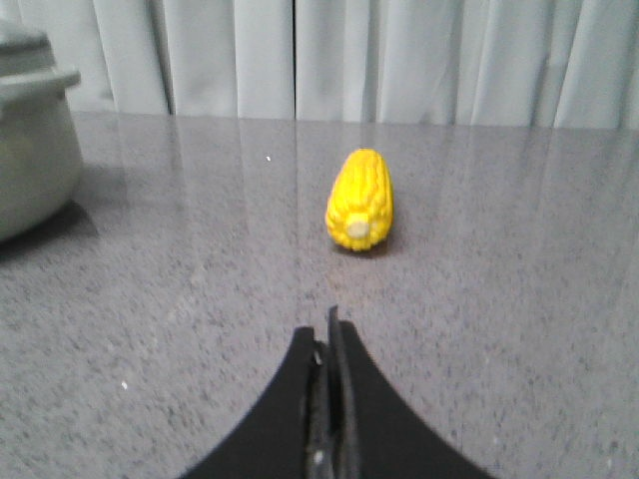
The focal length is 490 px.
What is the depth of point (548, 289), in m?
0.332
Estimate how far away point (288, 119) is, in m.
0.772
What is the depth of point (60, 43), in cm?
74.1
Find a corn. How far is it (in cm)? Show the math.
Position in the image: (360, 200)
Edges: (328, 199), (392, 199)
Apparent size = 392 - 328 = 64 px
Real size ≈ 4.9 cm
Distance = focal length * real size / apparent size = 490 * 4.9 / 64 = 37.5 cm
